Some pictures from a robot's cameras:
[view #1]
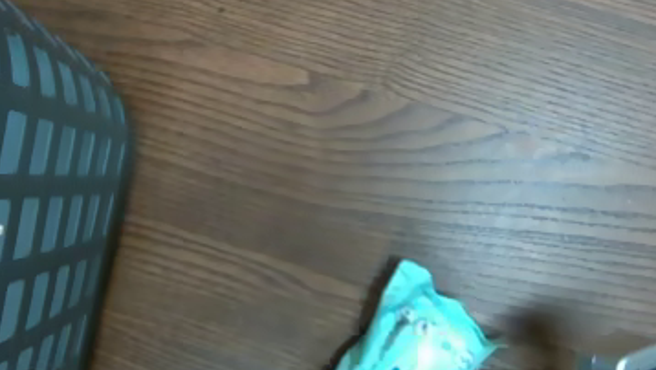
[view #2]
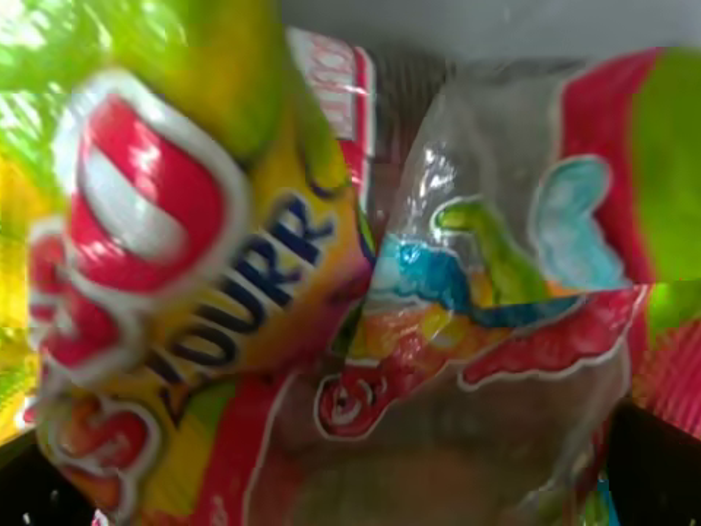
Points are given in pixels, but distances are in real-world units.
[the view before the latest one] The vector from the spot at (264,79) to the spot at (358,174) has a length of 0.09 m.
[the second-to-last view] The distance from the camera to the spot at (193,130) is 0.40 m.
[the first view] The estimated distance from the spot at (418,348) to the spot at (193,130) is 0.20 m.
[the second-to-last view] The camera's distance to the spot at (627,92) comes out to 0.37 m.
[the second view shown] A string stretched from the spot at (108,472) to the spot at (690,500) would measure 0.09 m.
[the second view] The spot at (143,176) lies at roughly 0.06 m from the camera.
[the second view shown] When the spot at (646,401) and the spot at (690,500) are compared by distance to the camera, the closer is the spot at (690,500).
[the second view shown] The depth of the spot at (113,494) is 0.07 m.
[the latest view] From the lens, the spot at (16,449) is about 0.07 m away.
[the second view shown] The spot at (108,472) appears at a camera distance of 0.07 m.
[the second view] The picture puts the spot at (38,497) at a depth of 0.07 m.
